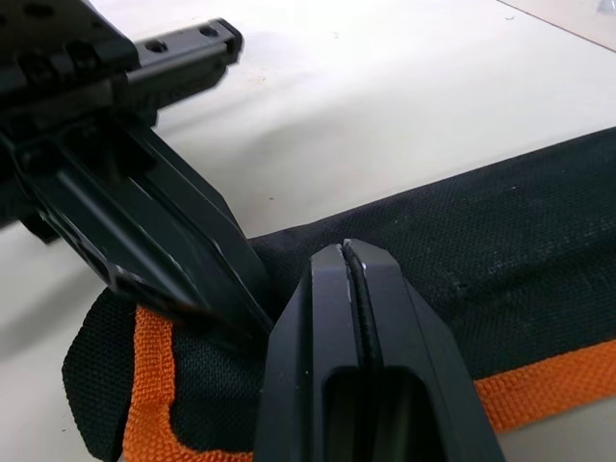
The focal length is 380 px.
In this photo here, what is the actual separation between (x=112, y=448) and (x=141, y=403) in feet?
0.038

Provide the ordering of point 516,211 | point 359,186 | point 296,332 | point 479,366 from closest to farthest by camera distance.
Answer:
point 296,332, point 479,366, point 516,211, point 359,186

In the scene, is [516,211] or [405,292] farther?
[516,211]

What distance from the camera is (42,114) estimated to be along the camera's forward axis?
8.8 centimetres

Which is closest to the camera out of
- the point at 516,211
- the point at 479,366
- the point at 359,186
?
the point at 479,366

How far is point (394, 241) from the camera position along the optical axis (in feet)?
0.381

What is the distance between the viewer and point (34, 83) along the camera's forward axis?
8.4 centimetres

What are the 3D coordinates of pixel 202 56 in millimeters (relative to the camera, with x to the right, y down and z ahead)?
(-34, -55, 120)

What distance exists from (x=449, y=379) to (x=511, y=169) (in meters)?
0.099

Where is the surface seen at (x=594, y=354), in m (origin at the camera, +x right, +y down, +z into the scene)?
(0.069, 0.031, 0.088)

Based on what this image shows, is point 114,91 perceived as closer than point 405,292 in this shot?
No

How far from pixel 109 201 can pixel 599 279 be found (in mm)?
127

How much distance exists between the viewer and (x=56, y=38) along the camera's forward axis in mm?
88

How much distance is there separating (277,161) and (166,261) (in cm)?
8.4

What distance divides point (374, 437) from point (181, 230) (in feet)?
0.198

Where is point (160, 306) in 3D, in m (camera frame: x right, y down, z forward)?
(-0.034, 0.019, 0.088)

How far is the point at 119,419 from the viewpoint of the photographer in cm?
9.1

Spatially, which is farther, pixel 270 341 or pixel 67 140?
pixel 67 140

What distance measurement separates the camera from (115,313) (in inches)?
4.18

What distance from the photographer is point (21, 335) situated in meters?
0.118

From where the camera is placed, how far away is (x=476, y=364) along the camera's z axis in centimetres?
9.1

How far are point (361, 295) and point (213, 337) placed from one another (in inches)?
1.64

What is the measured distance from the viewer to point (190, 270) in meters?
0.085
